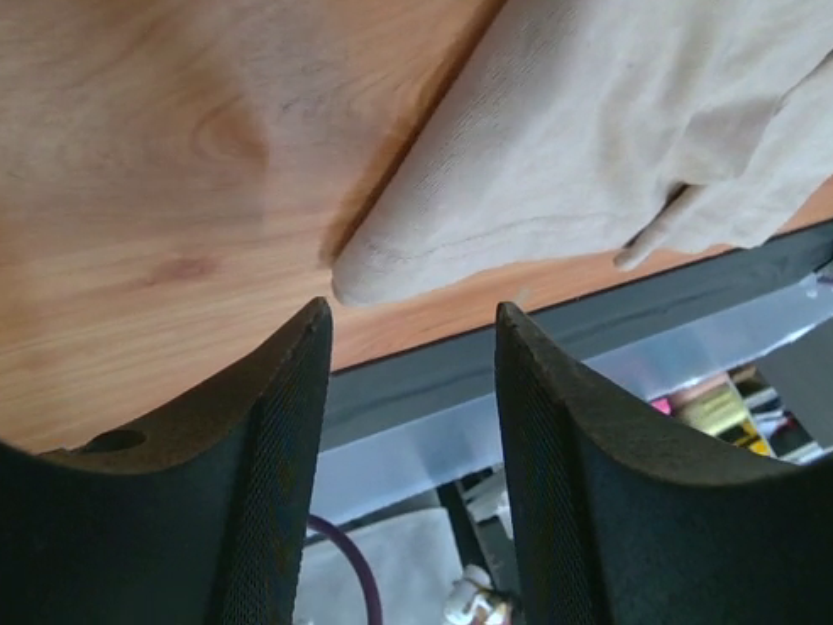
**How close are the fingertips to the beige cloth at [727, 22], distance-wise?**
approx 97 mm

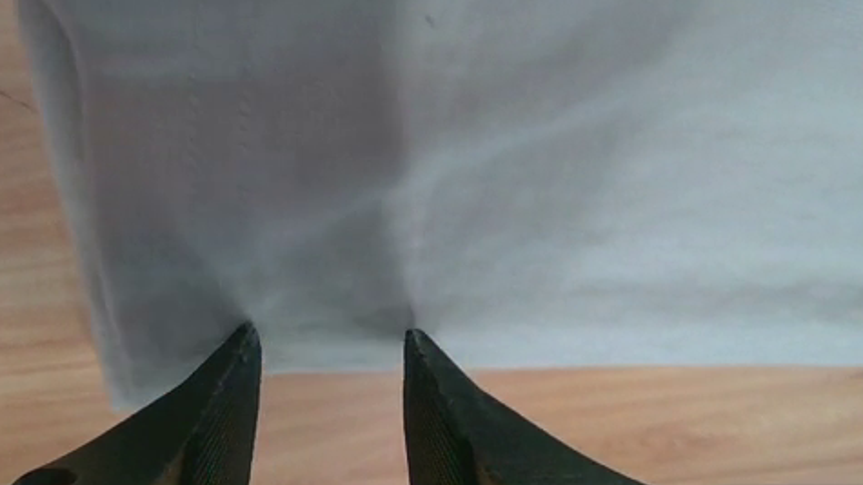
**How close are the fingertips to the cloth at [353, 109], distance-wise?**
approx 60 mm

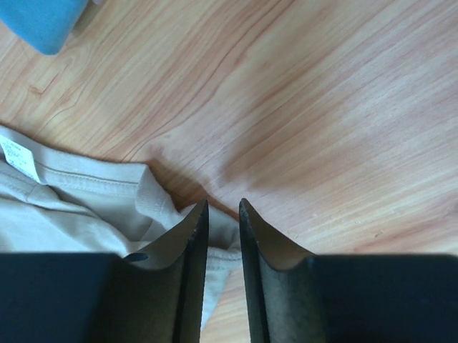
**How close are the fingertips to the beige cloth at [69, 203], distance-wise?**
approx 114 mm

